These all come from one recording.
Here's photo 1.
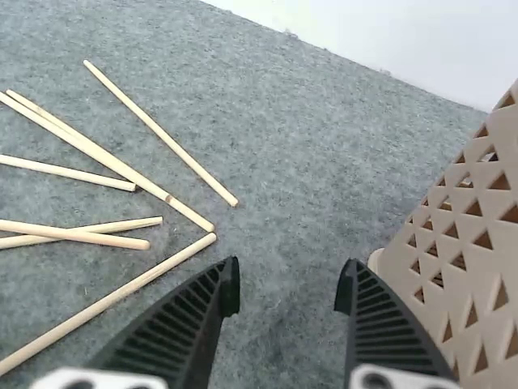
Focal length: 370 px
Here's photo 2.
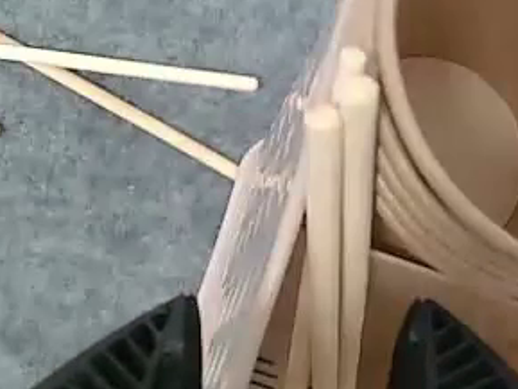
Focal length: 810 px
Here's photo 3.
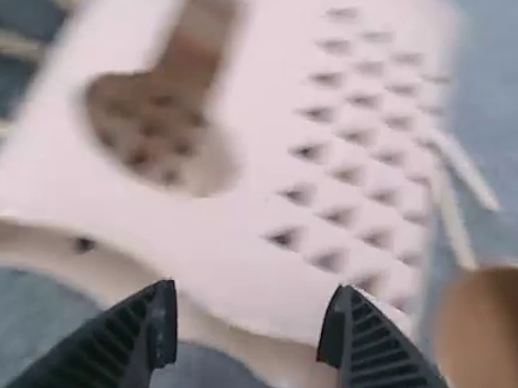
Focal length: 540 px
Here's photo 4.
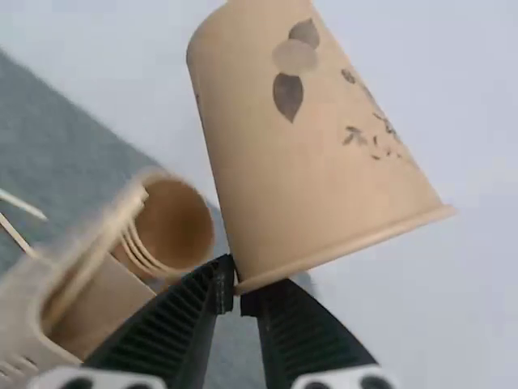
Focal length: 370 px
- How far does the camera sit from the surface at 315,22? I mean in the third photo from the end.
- 12.4 in
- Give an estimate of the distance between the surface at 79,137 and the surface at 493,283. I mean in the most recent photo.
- 23.9 in
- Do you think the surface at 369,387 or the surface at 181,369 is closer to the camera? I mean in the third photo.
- the surface at 369,387
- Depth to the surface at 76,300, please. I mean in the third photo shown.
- 8.2 in
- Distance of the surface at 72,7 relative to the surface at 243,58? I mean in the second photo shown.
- 2.7 in
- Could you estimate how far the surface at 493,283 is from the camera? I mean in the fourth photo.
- 20.8 in
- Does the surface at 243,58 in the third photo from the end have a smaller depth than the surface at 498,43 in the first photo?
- yes
